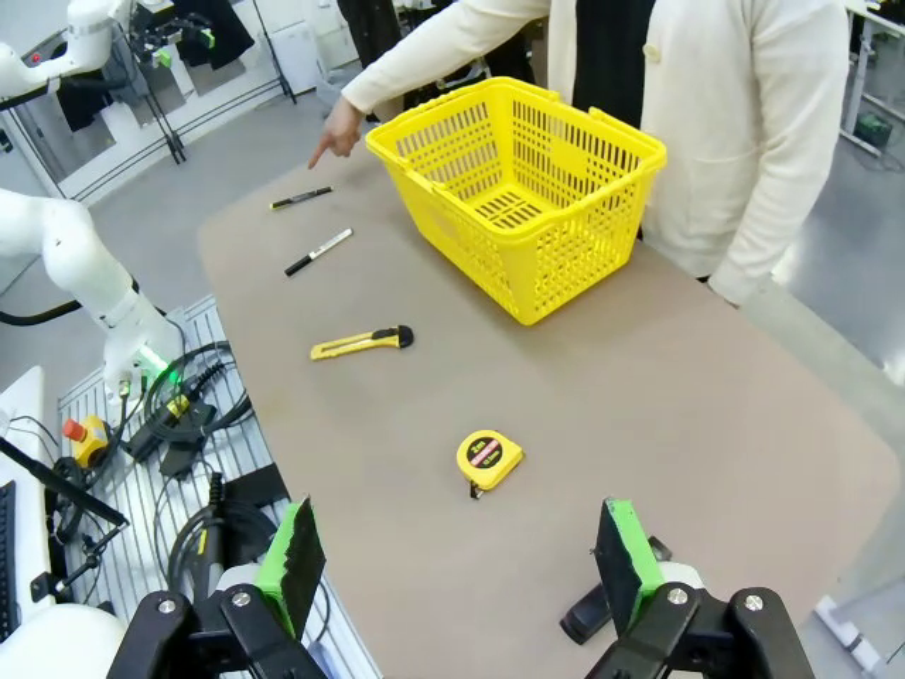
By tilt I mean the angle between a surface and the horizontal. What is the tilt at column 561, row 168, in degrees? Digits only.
83
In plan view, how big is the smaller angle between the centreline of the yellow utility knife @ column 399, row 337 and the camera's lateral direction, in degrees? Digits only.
1
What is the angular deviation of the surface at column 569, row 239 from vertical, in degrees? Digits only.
10
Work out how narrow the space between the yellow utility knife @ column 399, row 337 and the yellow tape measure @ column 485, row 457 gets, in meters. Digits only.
0.17
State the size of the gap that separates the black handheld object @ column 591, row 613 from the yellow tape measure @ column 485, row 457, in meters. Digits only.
0.15
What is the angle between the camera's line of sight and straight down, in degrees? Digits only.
41
